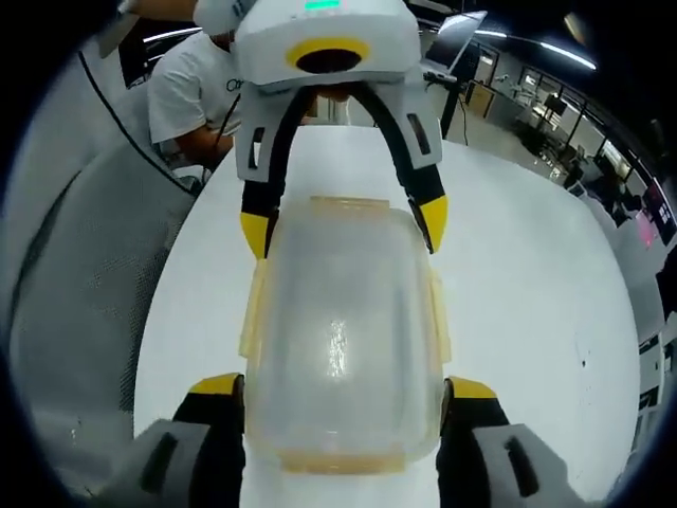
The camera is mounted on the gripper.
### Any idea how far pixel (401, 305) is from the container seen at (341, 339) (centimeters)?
5.0 cm.

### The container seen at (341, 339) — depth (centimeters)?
14.5 cm.

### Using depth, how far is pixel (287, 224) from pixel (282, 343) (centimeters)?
9.6 cm.

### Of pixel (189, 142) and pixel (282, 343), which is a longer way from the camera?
Pixel (189, 142).

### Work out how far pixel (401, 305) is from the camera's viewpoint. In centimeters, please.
15.7 cm.

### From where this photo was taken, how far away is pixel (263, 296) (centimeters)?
15.1 cm.

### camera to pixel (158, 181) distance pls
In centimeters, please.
23.8 cm.

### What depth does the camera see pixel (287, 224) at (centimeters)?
18.1 cm.

